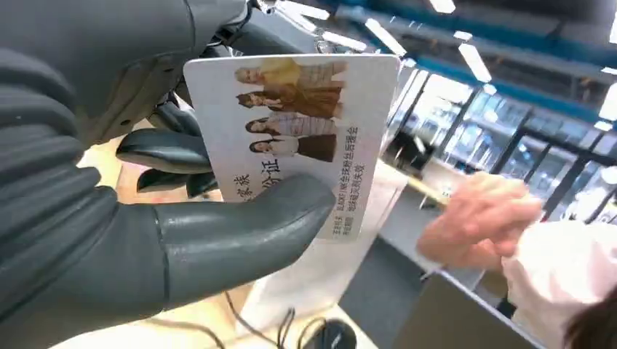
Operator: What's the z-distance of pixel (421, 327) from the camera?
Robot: Maybe 20.8 cm.
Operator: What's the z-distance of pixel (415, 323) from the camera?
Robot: Maybe 21.1 cm.
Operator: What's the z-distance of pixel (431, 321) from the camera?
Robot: Maybe 20.3 cm.
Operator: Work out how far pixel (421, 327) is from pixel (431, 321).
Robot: They're about 0.9 cm apart.
